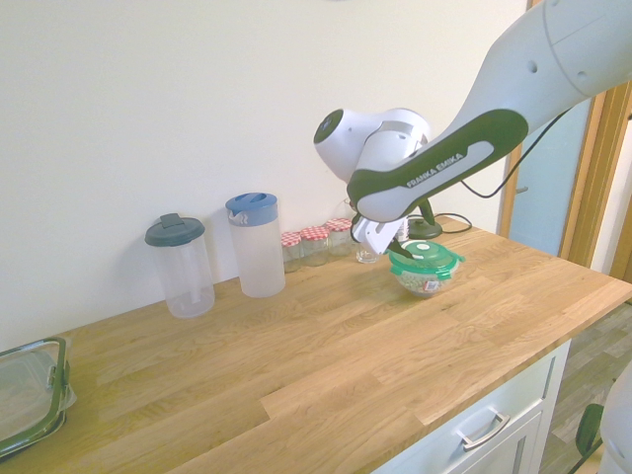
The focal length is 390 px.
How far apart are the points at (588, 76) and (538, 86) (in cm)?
3.9
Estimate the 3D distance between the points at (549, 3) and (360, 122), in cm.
27.3
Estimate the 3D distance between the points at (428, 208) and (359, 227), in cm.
17.8
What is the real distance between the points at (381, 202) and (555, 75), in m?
0.238
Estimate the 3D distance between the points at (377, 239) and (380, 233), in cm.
1.2
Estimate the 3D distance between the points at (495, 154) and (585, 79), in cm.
10.1
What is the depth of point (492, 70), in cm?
40.3
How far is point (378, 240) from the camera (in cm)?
72.8
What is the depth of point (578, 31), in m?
0.340
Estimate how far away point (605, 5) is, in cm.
32.2
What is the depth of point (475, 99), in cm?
41.5
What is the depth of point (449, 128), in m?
0.439
